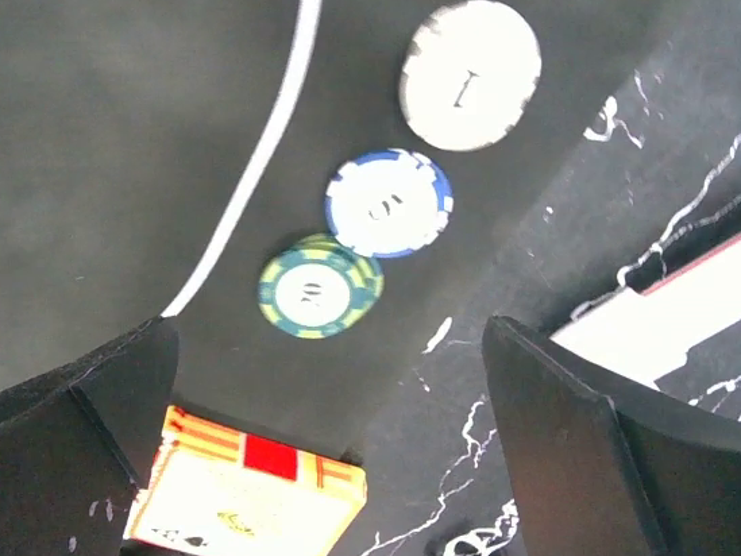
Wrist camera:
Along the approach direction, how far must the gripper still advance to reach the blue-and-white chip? 0.063 meters
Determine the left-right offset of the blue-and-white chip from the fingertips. Right by 0.021 meters
